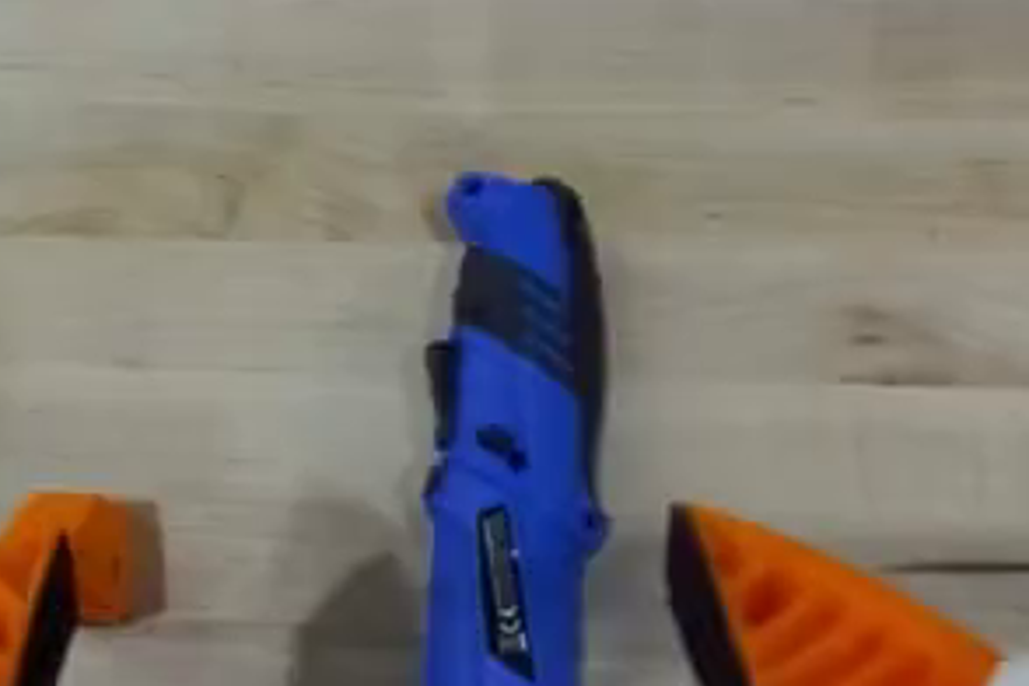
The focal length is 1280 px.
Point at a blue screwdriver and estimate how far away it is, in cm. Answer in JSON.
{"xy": [519, 362], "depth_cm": 38.6}
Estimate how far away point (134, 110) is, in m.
0.447
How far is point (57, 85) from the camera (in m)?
0.450
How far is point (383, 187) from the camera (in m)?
0.436
